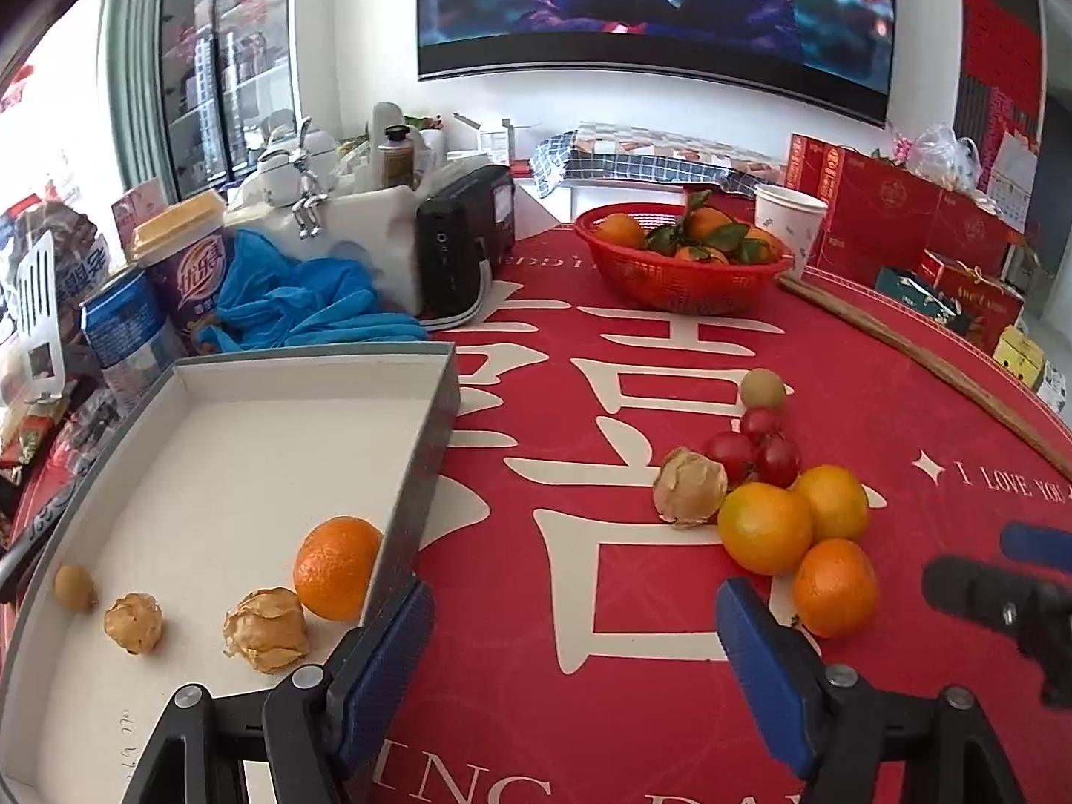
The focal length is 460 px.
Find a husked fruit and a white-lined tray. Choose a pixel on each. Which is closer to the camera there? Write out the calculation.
Husked fruit: at (689, 486), depth ≈ 17.0 cm
White-lined tray: at (237, 397), depth ≈ 22.8 cm
Compare the depths: 17.0 < 22.8
Closer to the camera: husked fruit
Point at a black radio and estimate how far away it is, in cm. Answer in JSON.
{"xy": [459, 249], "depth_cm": 26.1}
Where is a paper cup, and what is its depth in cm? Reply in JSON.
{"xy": [793, 219], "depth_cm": 33.0}
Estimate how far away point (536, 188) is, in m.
1.346
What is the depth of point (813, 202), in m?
0.334
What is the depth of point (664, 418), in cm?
22.9
